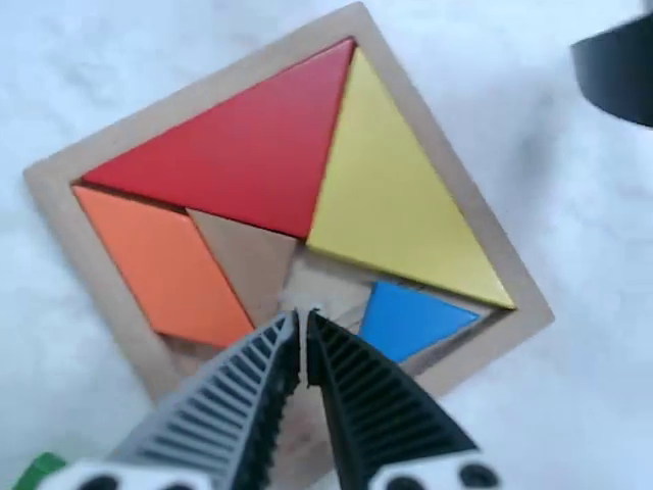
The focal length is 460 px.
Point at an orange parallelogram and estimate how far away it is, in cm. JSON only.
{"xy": [163, 265], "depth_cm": 13.8}
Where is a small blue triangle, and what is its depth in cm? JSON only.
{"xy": [408, 319], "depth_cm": 14.5}
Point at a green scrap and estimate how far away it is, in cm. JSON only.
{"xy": [36, 472], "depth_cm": 12.6}
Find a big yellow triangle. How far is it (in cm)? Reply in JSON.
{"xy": [394, 199], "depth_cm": 14.6}
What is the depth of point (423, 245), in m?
0.146
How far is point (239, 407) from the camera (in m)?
0.090
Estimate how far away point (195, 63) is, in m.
0.153
